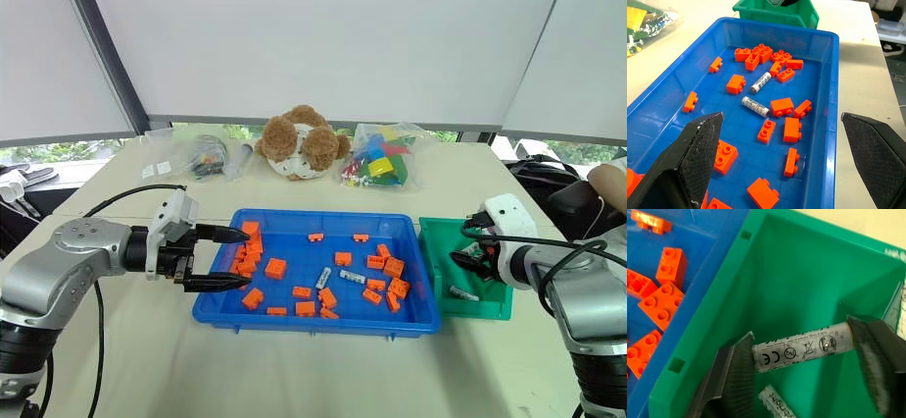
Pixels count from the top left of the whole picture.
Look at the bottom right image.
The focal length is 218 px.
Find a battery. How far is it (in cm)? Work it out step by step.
Location: (800, 343)
Edge pixels: (799, 334), (806, 360)
Size in the image = √((806 − 799)² + (360 − 334)²) = 27 px
Physical size ≈ 1.2 cm
Depth = focal length × physical size ÷ size in the image = 218 × 1.2 ÷ 27 = 9.7 cm
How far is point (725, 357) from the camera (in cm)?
7.6
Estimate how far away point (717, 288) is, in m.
0.116
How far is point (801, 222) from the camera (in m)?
0.138
